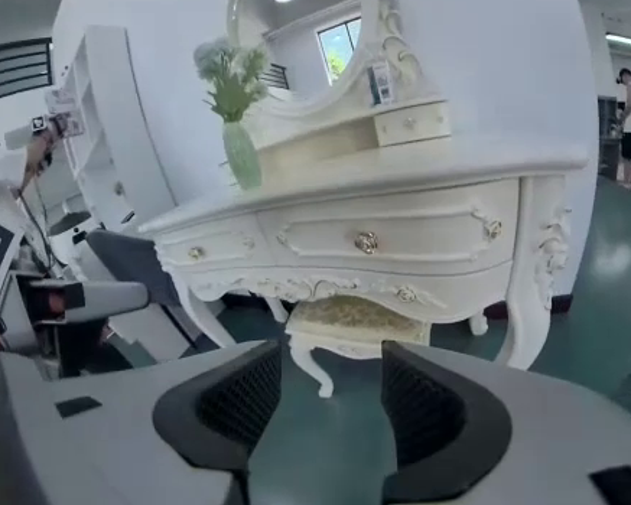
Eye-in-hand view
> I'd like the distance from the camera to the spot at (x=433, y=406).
0.065 m
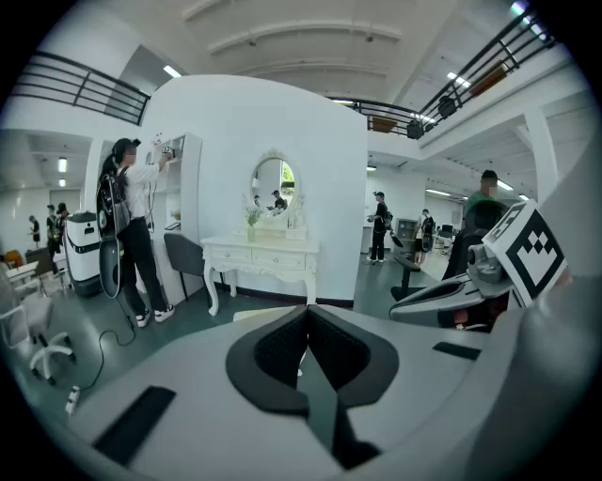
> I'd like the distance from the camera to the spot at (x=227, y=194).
1.328 m
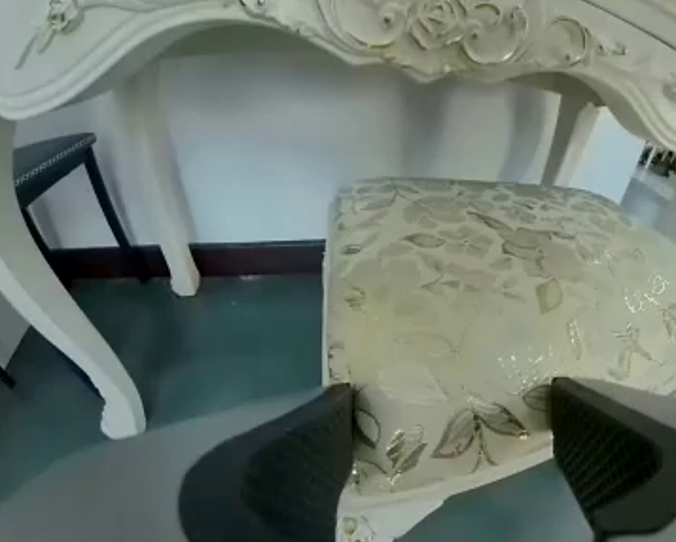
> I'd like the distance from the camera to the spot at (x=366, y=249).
0.130 m
